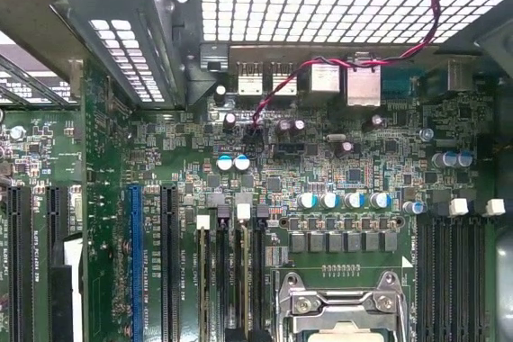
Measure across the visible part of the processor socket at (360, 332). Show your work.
Actual size ≈ 7.3 cm
Edges: (276, 333), (408, 332)
Size in the image = √((408 − 276)² + (333 − 332)²) = 132 px
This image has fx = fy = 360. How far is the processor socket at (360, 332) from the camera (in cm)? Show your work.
Depth = focal length × actual size ÷ size in the image = 360 × 7.3 ÷ 132 = 19.9 cm
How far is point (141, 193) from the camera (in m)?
0.197
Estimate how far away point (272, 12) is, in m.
0.136
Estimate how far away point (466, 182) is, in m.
0.203
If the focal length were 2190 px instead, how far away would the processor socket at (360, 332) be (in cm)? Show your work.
Depth = focal length × actual size ÷ size in the image = 2190 × 7.3 ÷ 132 = 121.1 cm
